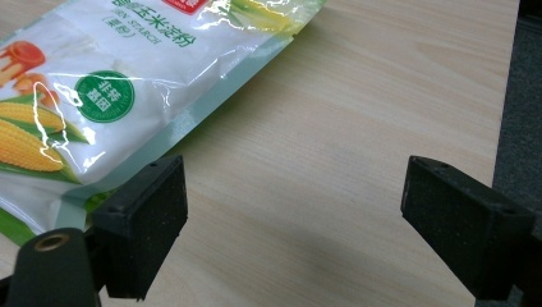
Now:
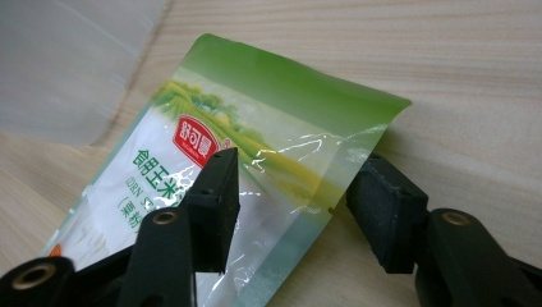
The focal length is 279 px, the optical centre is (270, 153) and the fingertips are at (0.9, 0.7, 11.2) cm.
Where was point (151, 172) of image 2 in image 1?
[137, 8]
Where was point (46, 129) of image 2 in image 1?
out of view
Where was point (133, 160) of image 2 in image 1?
[112, 1]
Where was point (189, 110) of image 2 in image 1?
out of view
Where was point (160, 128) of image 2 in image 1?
out of view
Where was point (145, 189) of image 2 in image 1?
[131, 16]
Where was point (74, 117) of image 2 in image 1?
out of view
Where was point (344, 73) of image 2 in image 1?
out of view
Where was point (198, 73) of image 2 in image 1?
out of view
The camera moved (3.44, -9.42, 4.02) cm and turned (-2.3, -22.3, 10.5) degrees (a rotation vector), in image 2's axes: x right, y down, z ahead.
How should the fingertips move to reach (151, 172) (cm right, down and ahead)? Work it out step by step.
In image 1: (137, 8)
Lens distortion: small
Corrected for the turn = (137, 8) rotated by (2.3, 22.3, -10.5) degrees = (231, 26)
Parallax in y = 26 - 172 = -146 px
Pixels from centre = 26 - 153 = -127 px
Depth = (focal length * move down - pixels from centre * move ahead) / parallax = (279 * (-9.42) - (-127) * 4.02) / (-146) = (-2628.18 - (-510.54)) / (-146) = -2117.64 / (-146) = 14.5 cm
Right of the camera = (x - centre x) * depth / focal length = (151 - 270) * 14.5 / 279 = -6.2 cm
Down from the camera = (y - centre y) * depth / focal length = (172 - 153) * 14.5 / 279 = 1.0 cm
Offset = (right, down, depth) - fingertips = (-6.2, 1.0, 14.5) - (0.9, 0.7, 11.2) = (-7.1, 0.3, 3.3) cm
Between the fingers? no
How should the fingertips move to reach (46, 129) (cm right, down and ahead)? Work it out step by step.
In image 1: out of view, so can't triangulate
Estimated depth ≈ 18.3 cm
Right of the camera ≈ -14.9 cm
Down from the camera ≈ -1.5 cm
Offset = (right, down, depth) - fingertips = (-14.9, -1.5, 18.3) - (0.9, 0.7, 11.2) = (-15.8, -2.2, 7.1) cm
Between the fingers? no
